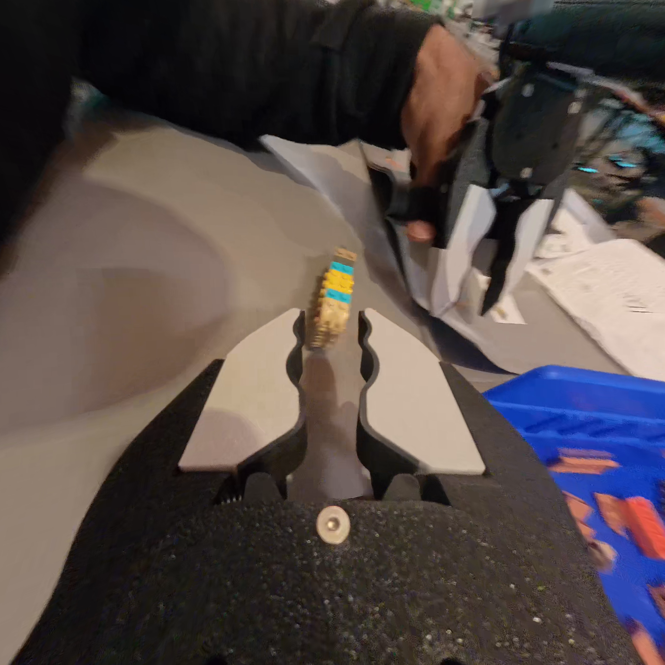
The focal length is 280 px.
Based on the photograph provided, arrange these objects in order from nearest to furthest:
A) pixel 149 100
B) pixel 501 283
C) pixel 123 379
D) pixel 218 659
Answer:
1. pixel 218 659
2. pixel 123 379
3. pixel 501 283
4. pixel 149 100

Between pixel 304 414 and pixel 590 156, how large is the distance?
5.29 metres

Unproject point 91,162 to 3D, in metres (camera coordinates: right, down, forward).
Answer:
(-0.196, -0.137, 0.226)

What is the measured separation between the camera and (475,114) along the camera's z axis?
6.79 inches

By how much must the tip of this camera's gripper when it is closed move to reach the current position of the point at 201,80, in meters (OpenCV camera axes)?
(-0.109, -0.200, 0.088)

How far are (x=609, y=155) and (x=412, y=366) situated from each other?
5828mm

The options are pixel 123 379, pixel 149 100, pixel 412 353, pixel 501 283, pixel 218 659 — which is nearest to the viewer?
pixel 218 659

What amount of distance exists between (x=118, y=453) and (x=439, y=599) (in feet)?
0.50

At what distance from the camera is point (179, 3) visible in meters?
0.20

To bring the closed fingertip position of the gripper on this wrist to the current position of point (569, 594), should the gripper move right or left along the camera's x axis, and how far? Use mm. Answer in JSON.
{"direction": "right", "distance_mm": 39}

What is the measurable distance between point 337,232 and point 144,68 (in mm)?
201

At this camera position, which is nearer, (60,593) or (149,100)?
(60,593)

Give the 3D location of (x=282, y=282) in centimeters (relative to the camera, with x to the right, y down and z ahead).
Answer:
(-3.9, -3.9, 21.9)

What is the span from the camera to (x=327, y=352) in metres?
0.20

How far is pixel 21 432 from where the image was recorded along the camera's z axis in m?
0.13

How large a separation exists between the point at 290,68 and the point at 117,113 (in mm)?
179

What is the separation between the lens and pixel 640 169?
3559mm

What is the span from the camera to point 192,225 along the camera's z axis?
0.732 ft

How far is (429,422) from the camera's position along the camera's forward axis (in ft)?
0.24

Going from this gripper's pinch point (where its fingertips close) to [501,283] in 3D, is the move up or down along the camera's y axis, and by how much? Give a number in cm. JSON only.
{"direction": "up", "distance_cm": 2.8}

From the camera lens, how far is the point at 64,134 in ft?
0.74

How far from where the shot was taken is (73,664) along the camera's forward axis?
0.04m

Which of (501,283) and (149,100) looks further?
(149,100)

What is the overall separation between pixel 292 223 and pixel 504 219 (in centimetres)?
17.4

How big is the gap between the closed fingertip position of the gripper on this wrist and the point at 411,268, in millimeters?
153

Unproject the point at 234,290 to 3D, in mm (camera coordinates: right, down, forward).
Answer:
(-71, -30, 203)
